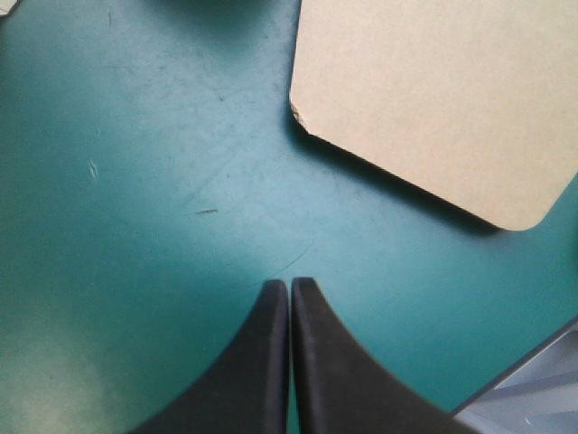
Depth ordering question: the spot at [31, 229] in front of the spot at [440, 50] relative to the camera? Reply YES or NO. Answer: YES
How far apart are the spot at [50, 370] and the spot at [302, 95] in real space, point to point? Give it in inches. Answer: The distance of the spot at [50, 370] from the spot at [302, 95] is about 6.0in.
Could you tell me how far apart the spot at [31, 229] and the spot at [32, 66] really are? Give it in inches. Answer: The distance separating the spot at [31, 229] and the spot at [32, 66] is roughly 2.8in.
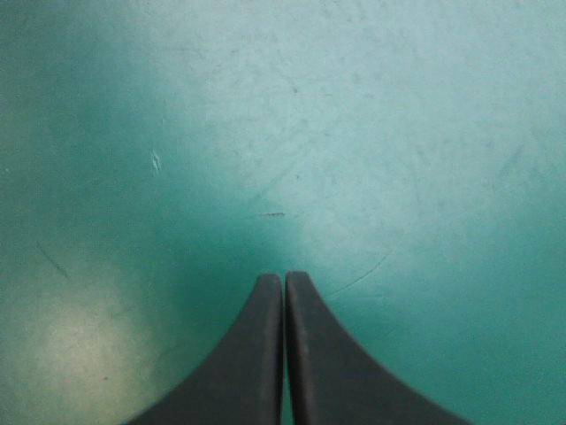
How far apart are the spot at [374, 305] and the spot at [305, 251] in real space, point to point? Give it in inches. Answer: The distance of the spot at [374, 305] from the spot at [305, 251] is about 1.3in.
Could you tell me how far apart the spot at [44, 48] and the spot at [295, 87] really are? Give it in inches. Answer: The distance separating the spot at [44, 48] and the spot at [295, 87] is roughly 3.9in.
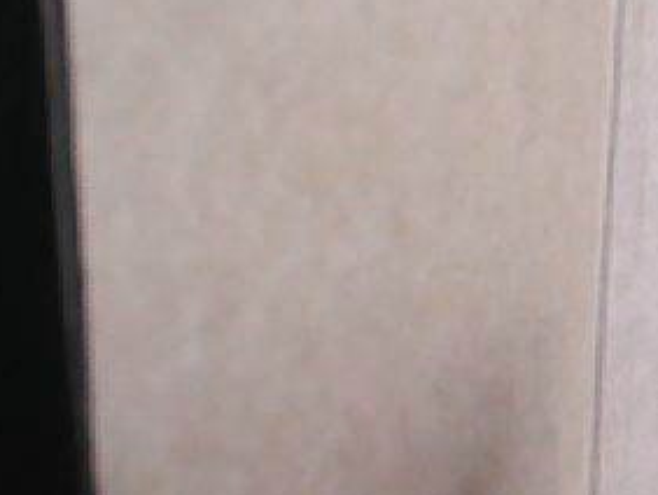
How far apart are the spot at [652, 145] and the spot at [50, 414] in real space, point to point? Give it in inches. Answer: The distance of the spot at [652, 145] from the spot at [50, 414] is about 3.6in.
Could you tell me how far apart the spot at [54, 372] and the spot at [617, 225] really are? Give it in inches. Answer: The distance separating the spot at [54, 372] and the spot at [617, 225] is roughly 3.2in.
